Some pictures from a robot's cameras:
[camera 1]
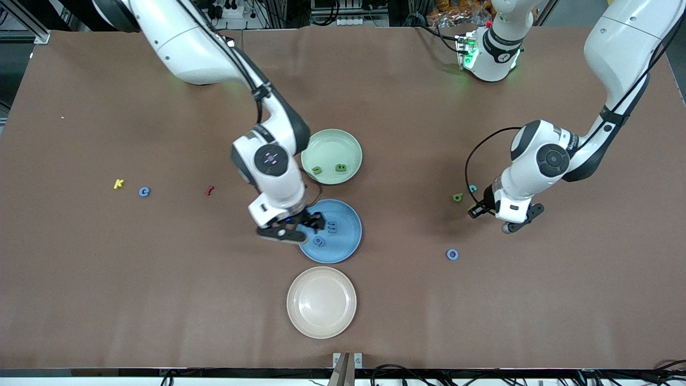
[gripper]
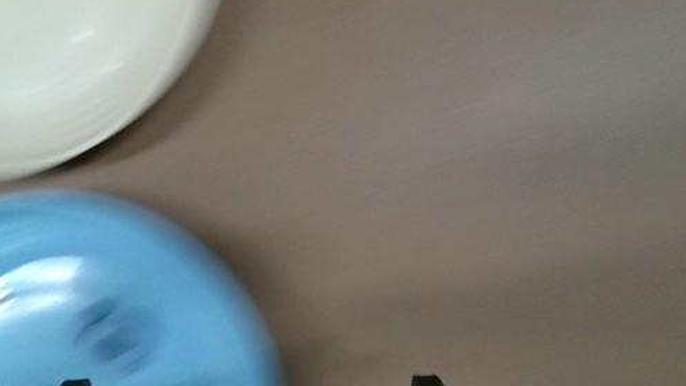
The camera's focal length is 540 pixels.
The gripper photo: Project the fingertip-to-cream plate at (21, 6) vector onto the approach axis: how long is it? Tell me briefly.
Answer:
About 4.2 inches, forward only.
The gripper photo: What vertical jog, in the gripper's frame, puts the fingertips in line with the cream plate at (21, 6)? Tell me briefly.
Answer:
Moving 5.3 inches up aligns it.
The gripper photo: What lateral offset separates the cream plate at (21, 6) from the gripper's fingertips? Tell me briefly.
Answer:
4.6 inches to the left, approximately.
